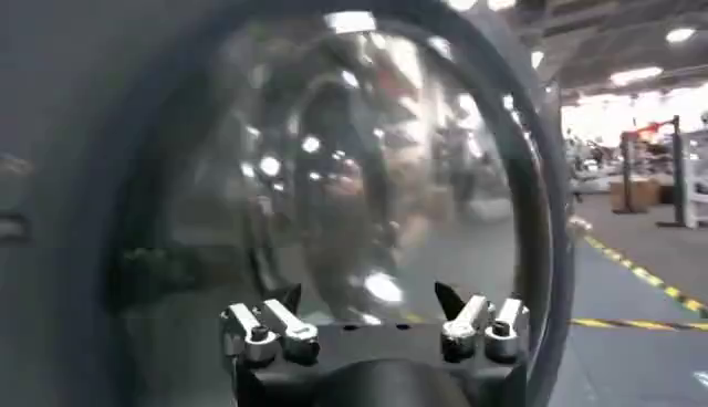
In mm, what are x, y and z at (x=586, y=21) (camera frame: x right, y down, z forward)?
(4411, -3551, 6886)

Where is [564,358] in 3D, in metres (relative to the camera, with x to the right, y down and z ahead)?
(0.663, 0.476, 1.145)

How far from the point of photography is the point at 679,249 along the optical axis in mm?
2308

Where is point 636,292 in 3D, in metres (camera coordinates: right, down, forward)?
(1.280, 0.383, 1.645)

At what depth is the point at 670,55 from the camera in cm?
689.5

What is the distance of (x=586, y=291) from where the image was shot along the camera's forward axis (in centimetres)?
174.6

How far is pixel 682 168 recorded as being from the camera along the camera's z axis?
3.14 meters

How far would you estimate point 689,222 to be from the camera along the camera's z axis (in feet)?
10.22

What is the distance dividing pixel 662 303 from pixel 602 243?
139.7 centimetres

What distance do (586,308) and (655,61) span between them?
7996 millimetres

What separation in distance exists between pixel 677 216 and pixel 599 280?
6.901 ft

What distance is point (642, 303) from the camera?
1.51 meters

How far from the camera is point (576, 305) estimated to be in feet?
5.15

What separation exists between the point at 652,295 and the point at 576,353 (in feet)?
2.35

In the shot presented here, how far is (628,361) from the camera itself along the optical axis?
1.08 m

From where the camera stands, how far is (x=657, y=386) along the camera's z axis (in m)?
0.95
